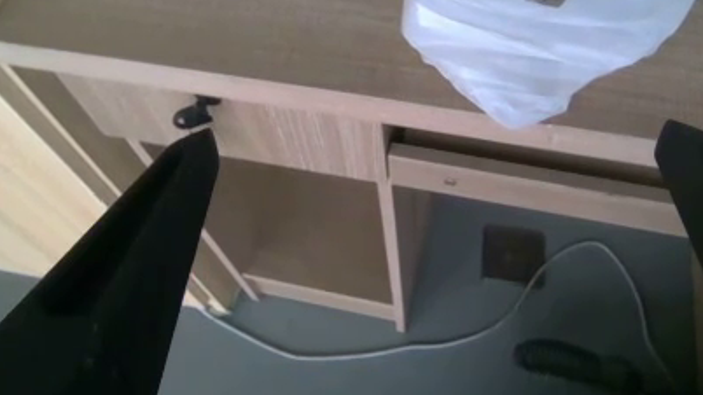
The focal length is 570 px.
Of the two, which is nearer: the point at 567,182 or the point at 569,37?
the point at 569,37

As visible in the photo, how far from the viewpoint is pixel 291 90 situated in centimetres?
39.9

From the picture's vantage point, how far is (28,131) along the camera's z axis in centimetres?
54.0

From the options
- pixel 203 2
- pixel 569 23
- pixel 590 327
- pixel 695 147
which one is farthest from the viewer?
pixel 590 327

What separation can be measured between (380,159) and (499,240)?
0.648 m

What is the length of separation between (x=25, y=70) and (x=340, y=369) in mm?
688

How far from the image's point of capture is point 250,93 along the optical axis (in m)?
0.415

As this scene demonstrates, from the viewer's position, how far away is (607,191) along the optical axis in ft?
1.505

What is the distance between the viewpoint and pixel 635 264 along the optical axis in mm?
1027

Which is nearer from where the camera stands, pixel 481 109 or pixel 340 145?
pixel 481 109

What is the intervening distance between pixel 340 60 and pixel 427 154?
121 millimetres

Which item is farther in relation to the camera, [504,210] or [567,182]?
[504,210]

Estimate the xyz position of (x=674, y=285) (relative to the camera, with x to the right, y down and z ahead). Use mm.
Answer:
(577, 158, 1001)

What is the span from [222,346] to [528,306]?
0.544 m

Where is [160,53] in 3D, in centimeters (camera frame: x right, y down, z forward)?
(-13.9, -10.5, 41.7)

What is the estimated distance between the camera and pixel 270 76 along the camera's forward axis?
40.1cm

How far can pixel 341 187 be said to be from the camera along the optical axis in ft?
3.406

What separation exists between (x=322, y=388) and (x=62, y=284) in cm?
94.4

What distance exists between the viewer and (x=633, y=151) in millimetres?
368

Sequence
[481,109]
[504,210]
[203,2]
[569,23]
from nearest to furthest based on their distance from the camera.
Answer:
[569,23], [481,109], [203,2], [504,210]

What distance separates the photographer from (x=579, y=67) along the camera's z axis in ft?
1.099

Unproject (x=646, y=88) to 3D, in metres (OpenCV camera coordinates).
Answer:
(0.201, -0.074, 0.375)

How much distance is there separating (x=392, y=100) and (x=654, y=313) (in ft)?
2.708
